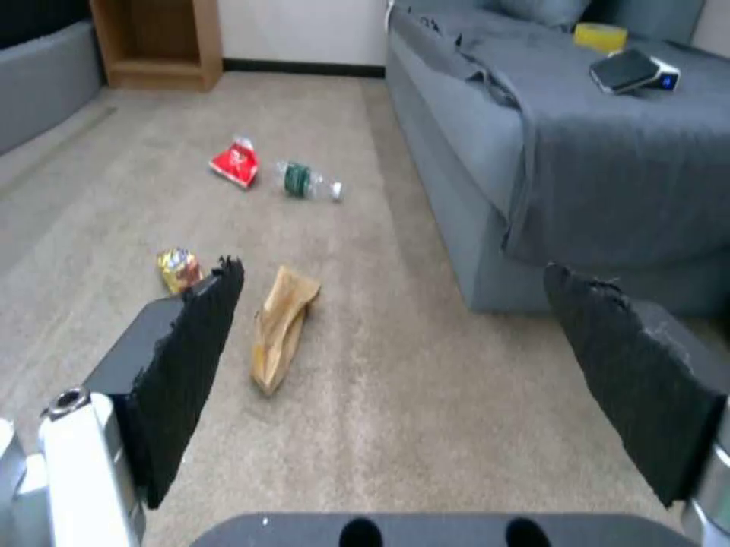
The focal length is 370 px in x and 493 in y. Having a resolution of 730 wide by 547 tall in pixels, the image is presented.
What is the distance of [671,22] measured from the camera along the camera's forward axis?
102.2 cm

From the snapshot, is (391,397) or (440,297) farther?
(440,297)

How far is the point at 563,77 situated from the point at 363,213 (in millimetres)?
485

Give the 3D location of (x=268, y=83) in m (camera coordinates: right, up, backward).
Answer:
(-0.453, 0.667, -1.705)

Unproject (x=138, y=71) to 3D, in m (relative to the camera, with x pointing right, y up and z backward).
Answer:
(-0.945, 0.635, -1.517)

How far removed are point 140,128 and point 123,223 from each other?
1.750ft

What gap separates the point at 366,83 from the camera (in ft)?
5.95

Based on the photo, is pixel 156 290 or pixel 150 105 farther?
pixel 150 105

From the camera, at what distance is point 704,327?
68.8cm

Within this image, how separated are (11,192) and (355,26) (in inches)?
56.37

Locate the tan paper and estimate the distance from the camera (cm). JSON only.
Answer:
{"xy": [281, 327], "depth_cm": 59.6}

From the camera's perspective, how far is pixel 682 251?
0.60 metres

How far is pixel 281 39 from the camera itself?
1797 mm

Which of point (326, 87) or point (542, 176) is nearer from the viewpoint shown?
point (542, 176)

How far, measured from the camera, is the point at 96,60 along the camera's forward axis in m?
1.46

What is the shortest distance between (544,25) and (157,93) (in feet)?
4.85

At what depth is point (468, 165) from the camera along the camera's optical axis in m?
0.67

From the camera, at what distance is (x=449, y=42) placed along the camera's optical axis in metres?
0.86
